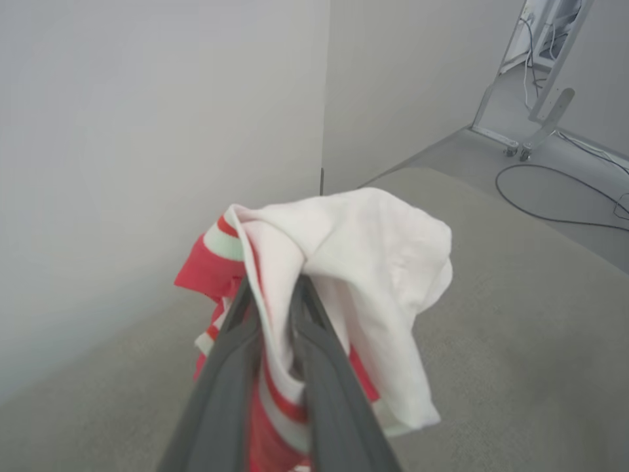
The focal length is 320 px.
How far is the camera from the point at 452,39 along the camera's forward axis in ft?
2.758

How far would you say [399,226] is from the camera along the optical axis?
0.123m

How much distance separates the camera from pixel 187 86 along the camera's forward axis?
1.406 ft

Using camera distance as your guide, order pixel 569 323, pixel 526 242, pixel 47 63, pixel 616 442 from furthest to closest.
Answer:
pixel 526 242, pixel 569 323, pixel 616 442, pixel 47 63

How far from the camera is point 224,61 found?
1.451 ft

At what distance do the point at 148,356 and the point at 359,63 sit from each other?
66.1cm

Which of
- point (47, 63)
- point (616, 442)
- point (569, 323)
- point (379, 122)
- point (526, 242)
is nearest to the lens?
point (47, 63)

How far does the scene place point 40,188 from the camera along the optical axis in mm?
375

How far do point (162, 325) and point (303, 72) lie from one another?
465 mm

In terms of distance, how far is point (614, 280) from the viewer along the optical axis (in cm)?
55.0

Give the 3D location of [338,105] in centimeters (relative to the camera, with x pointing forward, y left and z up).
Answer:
(69.6, -5.0, 28.3)

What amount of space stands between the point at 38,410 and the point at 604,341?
2.412ft

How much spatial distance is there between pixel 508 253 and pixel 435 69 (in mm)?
560

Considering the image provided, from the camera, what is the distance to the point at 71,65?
322mm

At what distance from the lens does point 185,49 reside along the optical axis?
0.396 metres

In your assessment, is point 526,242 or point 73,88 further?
point 526,242

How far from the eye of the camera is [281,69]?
51.6 centimetres

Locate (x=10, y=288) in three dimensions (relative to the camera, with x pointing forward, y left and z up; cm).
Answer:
(42.3, 44.7, -7.9)

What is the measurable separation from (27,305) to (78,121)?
12.38 inches

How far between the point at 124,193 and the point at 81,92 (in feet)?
0.515

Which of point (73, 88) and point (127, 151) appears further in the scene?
point (127, 151)

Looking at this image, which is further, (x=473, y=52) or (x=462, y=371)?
(x=473, y=52)

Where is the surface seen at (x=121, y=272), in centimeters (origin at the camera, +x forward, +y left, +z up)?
(54.5, 34.5, -6.6)
